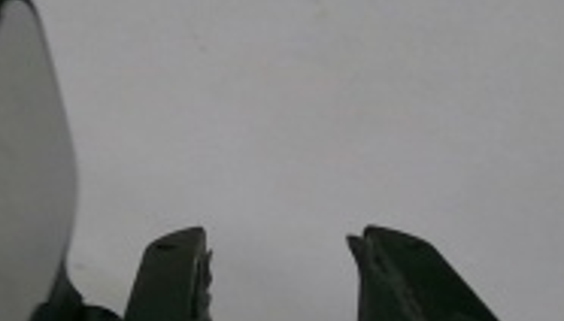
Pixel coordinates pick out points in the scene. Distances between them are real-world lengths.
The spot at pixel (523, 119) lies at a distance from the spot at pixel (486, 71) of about 0.04 m.
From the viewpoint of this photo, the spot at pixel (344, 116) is 0.33 m away.
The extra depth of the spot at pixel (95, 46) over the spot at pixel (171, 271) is 0.30 m.
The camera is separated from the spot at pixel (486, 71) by 0.35 m.
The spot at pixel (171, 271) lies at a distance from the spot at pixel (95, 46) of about 0.33 m.
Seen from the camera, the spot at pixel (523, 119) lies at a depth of 0.33 m.
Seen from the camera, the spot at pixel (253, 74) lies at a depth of 0.36 m.
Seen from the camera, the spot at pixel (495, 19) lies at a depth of 0.38 m.
